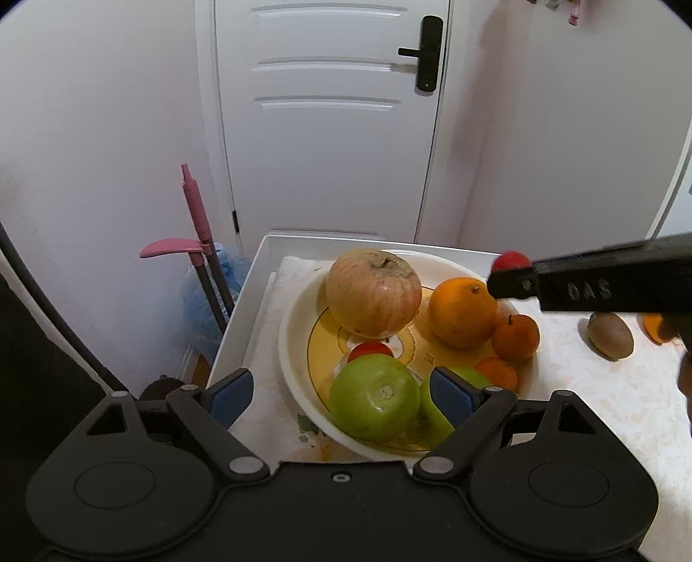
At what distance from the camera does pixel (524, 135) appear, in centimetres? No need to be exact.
71
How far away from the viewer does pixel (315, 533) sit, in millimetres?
43
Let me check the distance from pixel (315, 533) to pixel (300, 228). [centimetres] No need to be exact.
134
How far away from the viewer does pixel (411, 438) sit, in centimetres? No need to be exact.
19
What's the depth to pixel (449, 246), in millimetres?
1354
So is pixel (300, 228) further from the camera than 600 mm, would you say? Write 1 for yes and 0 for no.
1
